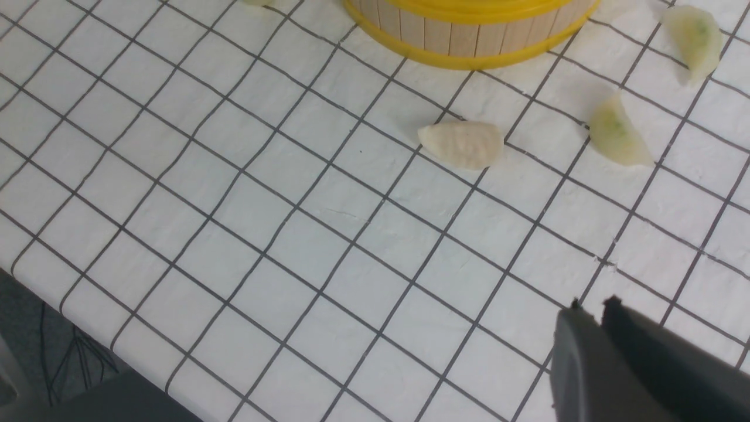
Quick question, how long is the dumpling?
A: 0.026 m
B: 0.057 m
B
Depth to the dumpling, please.
A: 0.547 m
B: 0.836 m
C: 0.234 m
D: 0.358 m
D
Tell me the width of the dumpling in the real world.
A: 0.032 m
B: 0.016 m
A
